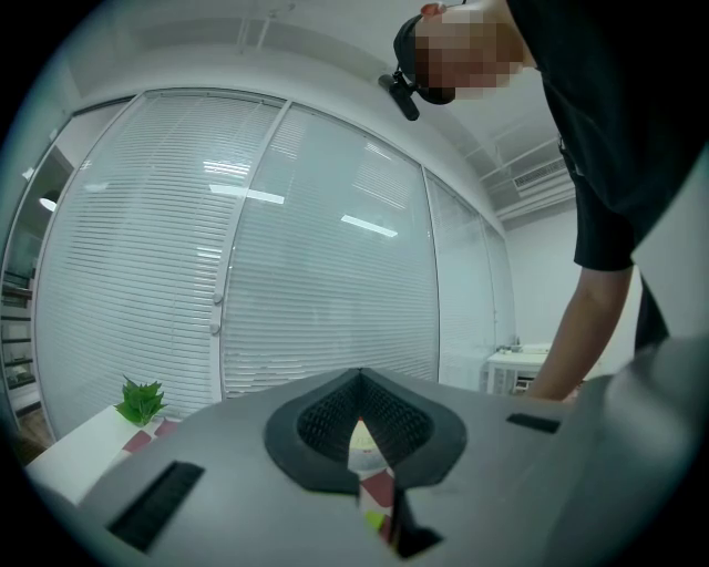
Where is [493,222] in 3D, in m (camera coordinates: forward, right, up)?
(2.029, 2.077, 0.954)

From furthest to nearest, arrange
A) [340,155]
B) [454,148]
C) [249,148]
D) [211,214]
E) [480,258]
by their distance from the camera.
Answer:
1. [454,148]
2. [480,258]
3. [340,155]
4. [249,148]
5. [211,214]

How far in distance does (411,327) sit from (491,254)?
1724 mm

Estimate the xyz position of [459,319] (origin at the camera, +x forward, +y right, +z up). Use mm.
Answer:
(1144, 783, -265)

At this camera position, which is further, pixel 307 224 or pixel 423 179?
pixel 423 179

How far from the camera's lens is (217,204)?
50.8cm

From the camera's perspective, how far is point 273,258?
1.933 feet

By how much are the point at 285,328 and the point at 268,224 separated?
16.14 inches

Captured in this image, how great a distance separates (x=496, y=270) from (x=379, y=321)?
1.96 metres

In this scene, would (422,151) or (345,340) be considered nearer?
(345,340)

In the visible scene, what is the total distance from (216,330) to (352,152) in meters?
1.15

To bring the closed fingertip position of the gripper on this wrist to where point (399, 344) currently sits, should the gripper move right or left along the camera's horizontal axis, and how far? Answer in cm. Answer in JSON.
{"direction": "right", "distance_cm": 21.1}

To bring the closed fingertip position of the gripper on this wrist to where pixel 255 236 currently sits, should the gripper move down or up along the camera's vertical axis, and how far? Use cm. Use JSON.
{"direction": "up", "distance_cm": 23.8}

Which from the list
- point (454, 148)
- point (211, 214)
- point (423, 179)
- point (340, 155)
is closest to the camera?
point (211, 214)

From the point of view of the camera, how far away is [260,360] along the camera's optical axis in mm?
514

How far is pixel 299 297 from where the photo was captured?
616mm

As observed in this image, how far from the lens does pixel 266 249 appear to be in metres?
0.58

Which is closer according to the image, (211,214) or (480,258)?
(211,214)

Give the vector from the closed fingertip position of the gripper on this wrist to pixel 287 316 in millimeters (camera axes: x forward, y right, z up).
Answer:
(475, -261, -62)

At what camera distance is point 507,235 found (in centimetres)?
220.0

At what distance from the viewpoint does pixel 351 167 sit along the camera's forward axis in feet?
2.77

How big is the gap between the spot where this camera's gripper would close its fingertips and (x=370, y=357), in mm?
674

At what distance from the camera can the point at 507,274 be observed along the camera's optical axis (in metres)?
2.03

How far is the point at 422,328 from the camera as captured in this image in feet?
2.98

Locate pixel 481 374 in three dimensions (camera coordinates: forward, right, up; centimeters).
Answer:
(127.8, 120.6, -87.1)

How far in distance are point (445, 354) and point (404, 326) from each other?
1.560 feet

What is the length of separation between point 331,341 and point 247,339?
31.5 centimetres
